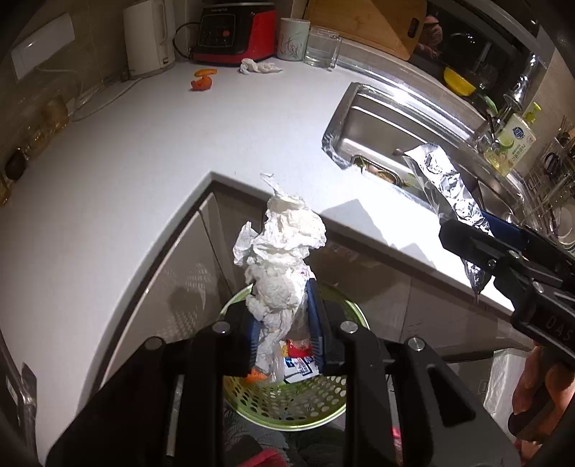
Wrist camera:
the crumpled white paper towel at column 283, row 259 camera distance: 105 millimetres
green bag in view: no
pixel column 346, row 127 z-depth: 579 millimetres
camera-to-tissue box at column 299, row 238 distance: no tissue box in view
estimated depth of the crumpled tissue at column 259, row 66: 413 millimetres
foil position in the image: column 445, row 183
